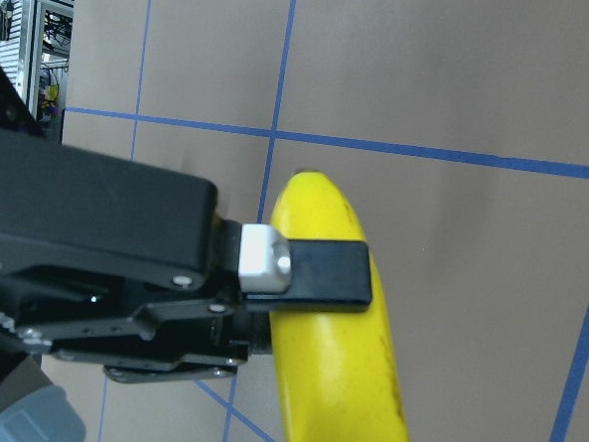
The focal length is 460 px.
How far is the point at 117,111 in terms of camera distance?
3.095ft

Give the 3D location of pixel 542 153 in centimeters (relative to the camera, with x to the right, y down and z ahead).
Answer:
(20.4, -5.6, 37.6)

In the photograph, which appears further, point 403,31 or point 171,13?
point 171,13

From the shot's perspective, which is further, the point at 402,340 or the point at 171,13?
the point at 171,13

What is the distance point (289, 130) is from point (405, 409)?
35.2 cm

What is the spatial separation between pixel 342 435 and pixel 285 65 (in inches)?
20.71

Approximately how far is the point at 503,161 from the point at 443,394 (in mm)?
224

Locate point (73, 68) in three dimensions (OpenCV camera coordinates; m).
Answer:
(-0.537, -0.373, 1.119)

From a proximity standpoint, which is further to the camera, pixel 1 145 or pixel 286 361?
pixel 286 361

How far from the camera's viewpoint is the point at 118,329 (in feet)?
0.51

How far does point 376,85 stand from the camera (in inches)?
19.46

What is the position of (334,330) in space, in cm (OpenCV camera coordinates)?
(1.4, 3.7, 15.6)

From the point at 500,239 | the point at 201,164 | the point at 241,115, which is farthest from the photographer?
the point at 201,164

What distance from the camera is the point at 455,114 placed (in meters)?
0.43

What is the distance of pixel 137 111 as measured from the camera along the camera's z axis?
0.88 meters

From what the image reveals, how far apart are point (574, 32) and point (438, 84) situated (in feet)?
0.39

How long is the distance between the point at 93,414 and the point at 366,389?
1.01 m

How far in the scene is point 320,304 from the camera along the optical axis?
15.3cm

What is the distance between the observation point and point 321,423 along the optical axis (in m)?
0.15

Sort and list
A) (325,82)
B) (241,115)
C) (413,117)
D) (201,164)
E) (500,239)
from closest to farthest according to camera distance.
(500,239) < (413,117) < (325,82) < (241,115) < (201,164)

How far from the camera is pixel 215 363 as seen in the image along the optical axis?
0.644 feet

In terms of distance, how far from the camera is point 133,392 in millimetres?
873

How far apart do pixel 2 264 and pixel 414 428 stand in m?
0.43
